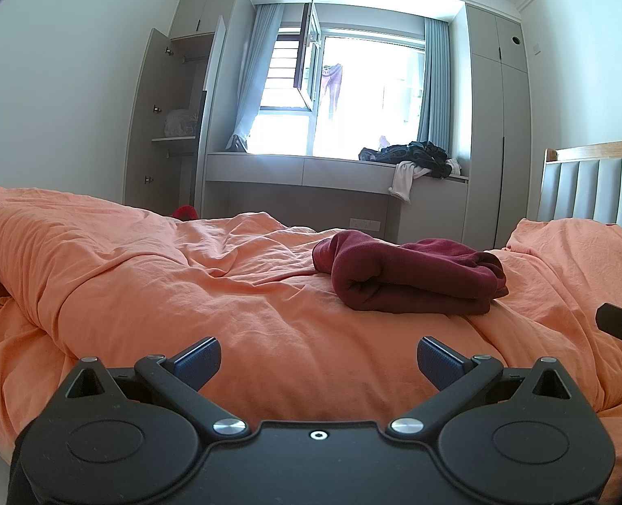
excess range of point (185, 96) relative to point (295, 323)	2.06 metres.
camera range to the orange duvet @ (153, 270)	0.32 metres.
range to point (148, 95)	1.87 metres.
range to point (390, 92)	2.62 metres.
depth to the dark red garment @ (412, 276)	0.30 metres.
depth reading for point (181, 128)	2.16 metres.
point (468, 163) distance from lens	1.94 metres.
